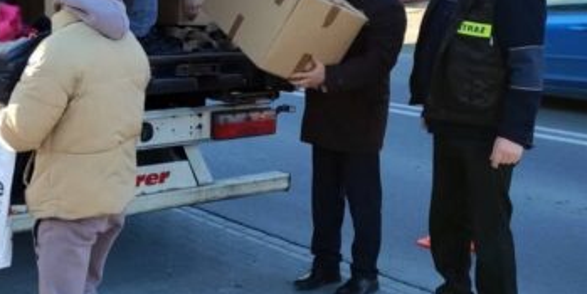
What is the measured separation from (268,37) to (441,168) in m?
0.95

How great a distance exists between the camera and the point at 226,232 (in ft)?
20.2

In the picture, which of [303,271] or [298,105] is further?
[298,105]

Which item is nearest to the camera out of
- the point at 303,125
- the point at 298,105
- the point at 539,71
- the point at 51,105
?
the point at 51,105

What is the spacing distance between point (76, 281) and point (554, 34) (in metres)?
8.33

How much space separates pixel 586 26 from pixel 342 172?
20.1 ft

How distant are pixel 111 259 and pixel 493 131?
7.56 feet

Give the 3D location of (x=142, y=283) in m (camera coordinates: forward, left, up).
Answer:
(5.21, 0.77, -0.69)

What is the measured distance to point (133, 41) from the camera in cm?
326

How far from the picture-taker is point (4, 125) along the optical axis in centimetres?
310

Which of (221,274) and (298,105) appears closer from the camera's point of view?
(221,274)

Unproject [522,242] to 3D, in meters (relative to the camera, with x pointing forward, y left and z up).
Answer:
(6.12, -1.29, -0.54)

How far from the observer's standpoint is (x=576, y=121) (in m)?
10.3

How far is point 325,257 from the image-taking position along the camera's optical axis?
5133mm

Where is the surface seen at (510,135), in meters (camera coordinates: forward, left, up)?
(4.11, -0.83, 0.05)

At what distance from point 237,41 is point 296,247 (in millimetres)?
1554

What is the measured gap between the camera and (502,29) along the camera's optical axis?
4.11m

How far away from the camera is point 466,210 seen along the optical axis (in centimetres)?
461

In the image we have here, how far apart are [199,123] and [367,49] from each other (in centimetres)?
99

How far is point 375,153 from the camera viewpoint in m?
4.90

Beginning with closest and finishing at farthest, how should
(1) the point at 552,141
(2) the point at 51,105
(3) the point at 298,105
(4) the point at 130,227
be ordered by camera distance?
(2) the point at 51,105 → (4) the point at 130,227 → (1) the point at 552,141 → (3) the point at 298,105

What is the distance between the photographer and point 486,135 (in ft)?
14.1

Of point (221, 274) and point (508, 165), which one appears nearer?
point (508, 165)
